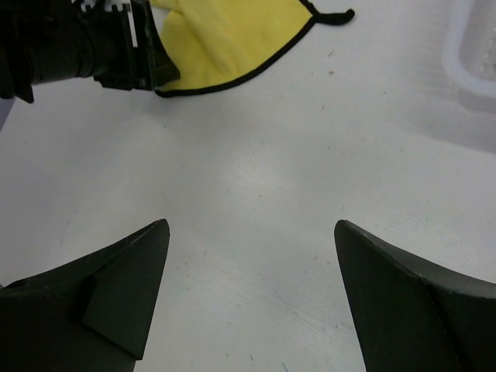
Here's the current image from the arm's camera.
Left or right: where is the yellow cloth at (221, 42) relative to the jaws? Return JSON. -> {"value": "left"}
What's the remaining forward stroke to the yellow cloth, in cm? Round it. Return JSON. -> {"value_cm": 35}
